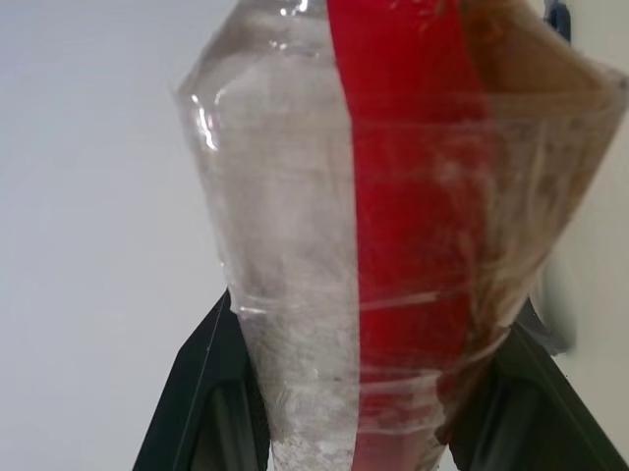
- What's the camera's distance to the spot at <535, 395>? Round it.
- Its depth is about 6 centimetres.
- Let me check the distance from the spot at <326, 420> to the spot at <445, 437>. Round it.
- That's roughly 2 centimetres.
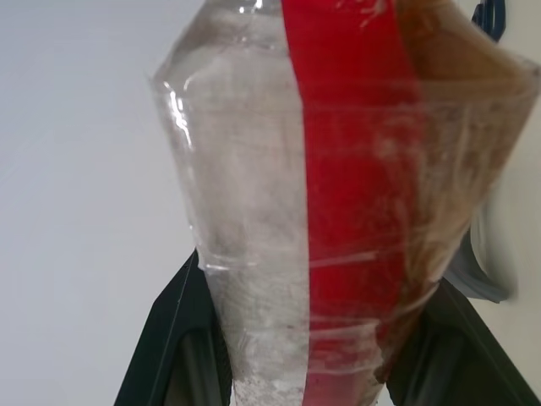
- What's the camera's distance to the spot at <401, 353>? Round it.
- Its depth is about 7 centimetres.
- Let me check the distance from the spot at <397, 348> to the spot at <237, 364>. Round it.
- That's roughly 3 centimetres.
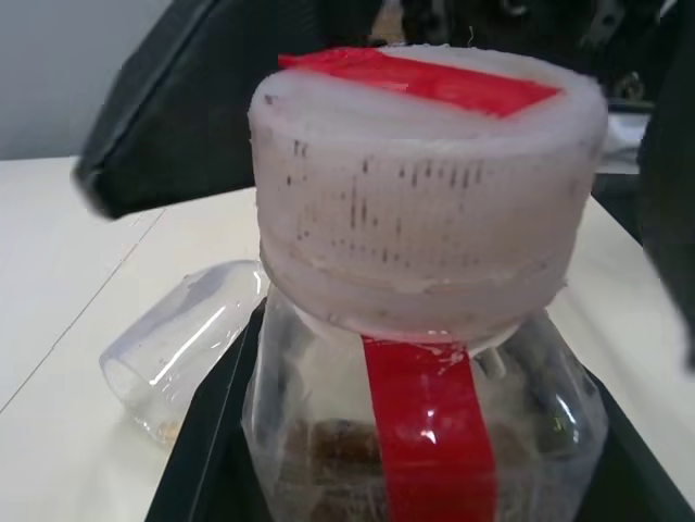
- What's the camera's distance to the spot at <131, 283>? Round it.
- Its depth is about 33 centimetres.
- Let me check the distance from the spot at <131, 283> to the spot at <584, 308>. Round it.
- That's roughly 33 centimetres.
